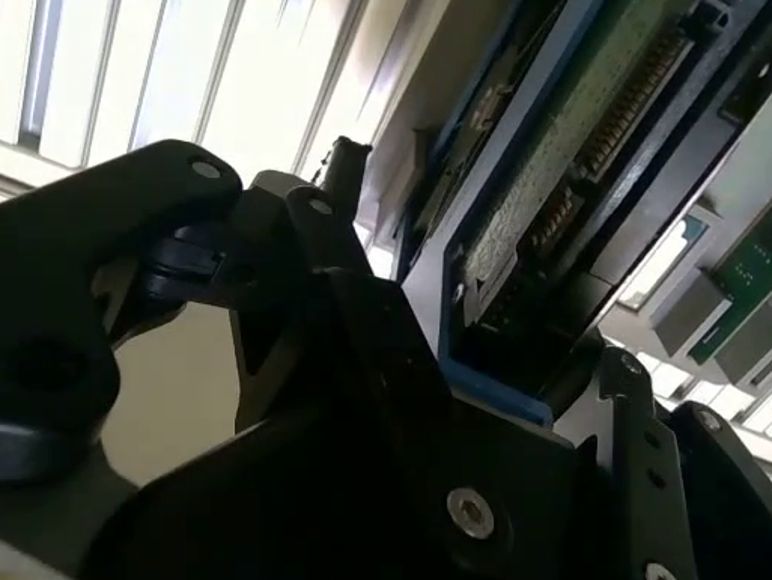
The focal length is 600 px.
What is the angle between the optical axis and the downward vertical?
35°
